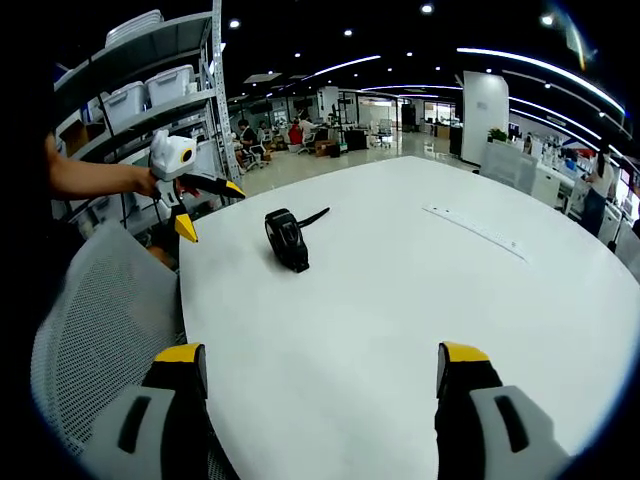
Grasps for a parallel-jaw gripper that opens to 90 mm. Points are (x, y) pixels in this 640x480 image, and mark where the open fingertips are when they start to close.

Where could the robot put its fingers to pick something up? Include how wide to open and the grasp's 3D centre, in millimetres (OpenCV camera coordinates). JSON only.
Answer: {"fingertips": [[266, 242], [302, 222]], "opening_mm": 77, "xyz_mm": [-63, -25, 350]}

